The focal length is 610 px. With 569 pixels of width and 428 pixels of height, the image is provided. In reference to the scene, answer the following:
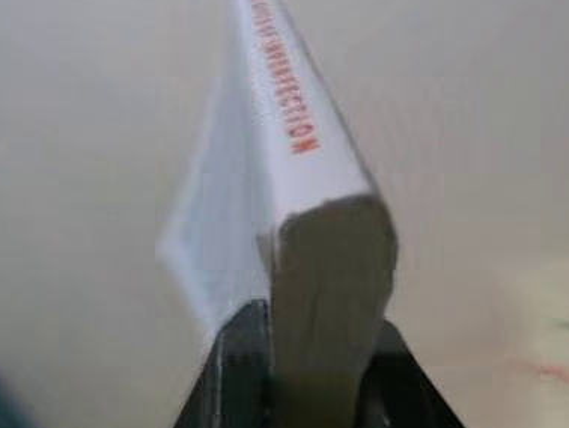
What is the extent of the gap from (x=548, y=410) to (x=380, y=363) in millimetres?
836

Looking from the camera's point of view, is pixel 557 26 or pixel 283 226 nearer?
pixel 283 226

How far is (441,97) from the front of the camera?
874mm

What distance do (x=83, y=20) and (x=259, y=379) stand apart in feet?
2.904

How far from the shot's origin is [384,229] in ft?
0.215

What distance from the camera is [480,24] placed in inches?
33.17

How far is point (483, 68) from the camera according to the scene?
85.2 centimetres

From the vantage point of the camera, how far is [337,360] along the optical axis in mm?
72

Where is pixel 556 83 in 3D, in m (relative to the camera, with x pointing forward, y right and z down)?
(0.840, 0.361, -0.173)

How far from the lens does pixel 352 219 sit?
0.213 ft

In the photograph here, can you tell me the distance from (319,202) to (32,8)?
91.2 centimetres

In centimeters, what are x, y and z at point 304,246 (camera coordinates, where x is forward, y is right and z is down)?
(6.6, 0.2, 0.3)

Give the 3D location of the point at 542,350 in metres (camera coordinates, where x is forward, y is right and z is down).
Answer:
(0.920, 0.383, 0.203)

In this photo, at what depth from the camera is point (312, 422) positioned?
7.6 centimetres

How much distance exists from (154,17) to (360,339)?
84.5 centimetres

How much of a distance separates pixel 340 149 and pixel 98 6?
866 mm

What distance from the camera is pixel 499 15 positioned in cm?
83.7

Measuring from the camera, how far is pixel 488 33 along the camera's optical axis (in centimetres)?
84.3

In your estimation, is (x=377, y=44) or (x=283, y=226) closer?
(x=283, y=226)
